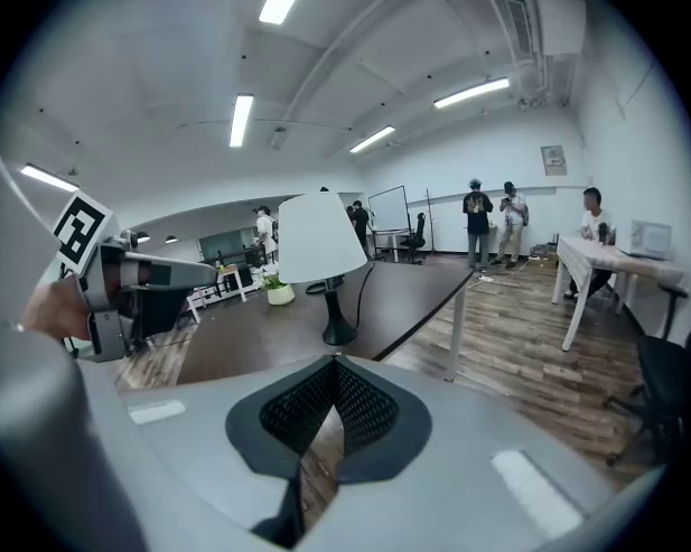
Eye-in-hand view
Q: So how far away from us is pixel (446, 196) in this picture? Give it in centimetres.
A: I'd estimate 327.4 cm.
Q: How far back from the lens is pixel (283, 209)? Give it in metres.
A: Depth: 0.345 m.
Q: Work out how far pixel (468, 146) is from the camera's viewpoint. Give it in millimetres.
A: Close to 2476 mm.
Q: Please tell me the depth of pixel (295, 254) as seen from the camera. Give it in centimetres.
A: I'd say 32.8 cm.
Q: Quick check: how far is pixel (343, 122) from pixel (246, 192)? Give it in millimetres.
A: ~2610 mm
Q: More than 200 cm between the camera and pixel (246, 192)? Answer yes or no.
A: yes
